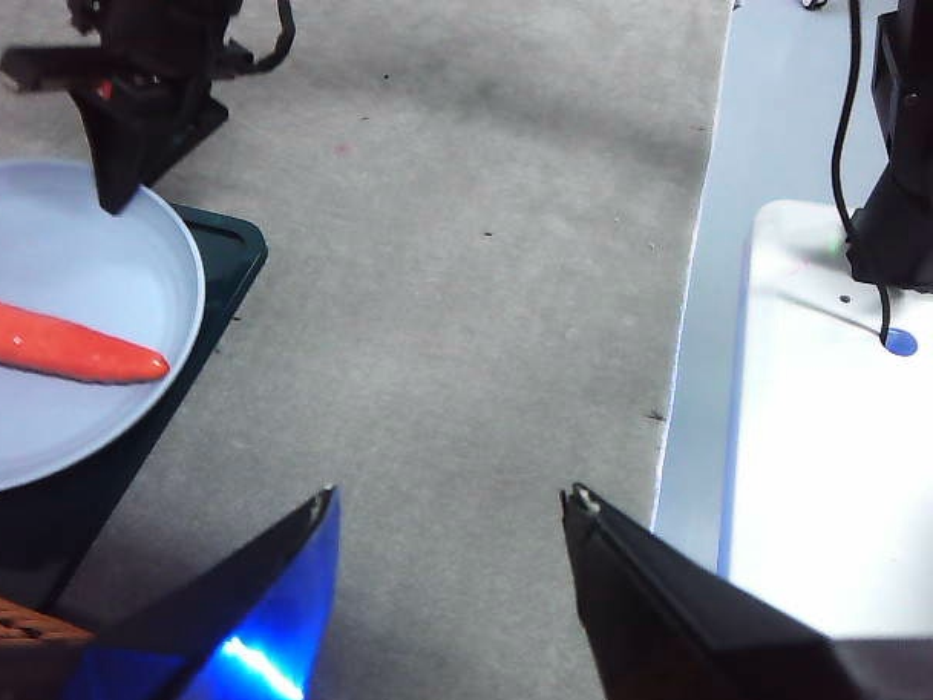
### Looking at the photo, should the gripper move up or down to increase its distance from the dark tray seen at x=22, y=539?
Up

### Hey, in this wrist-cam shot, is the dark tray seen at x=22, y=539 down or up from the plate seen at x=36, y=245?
Down

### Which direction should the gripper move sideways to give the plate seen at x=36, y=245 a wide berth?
Right

